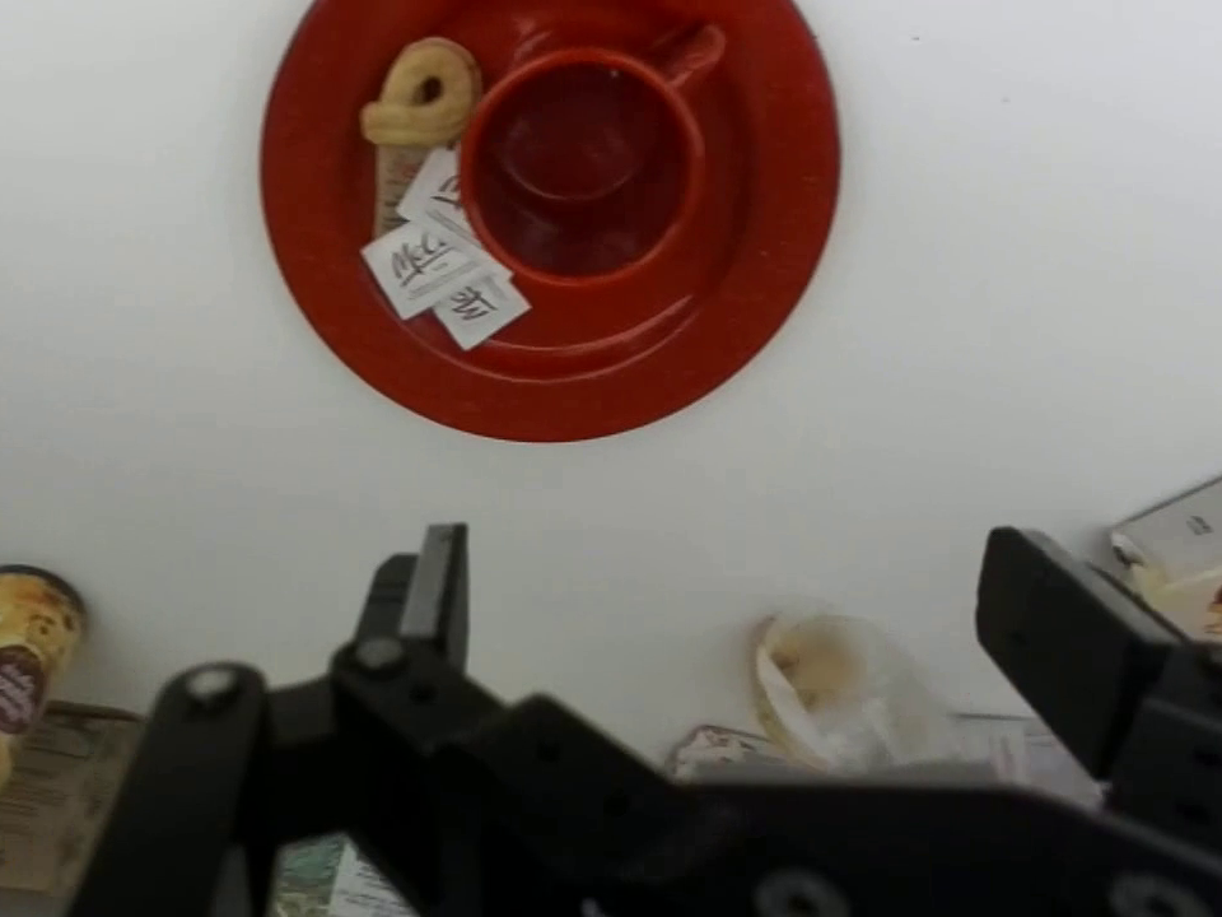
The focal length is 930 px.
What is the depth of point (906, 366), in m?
0.493
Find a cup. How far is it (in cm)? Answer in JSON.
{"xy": [579, 172], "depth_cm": 42.7}
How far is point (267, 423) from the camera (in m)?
0.526
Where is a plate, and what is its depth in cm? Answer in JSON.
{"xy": [542, 414], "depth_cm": 50.3}
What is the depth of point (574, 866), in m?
0.081
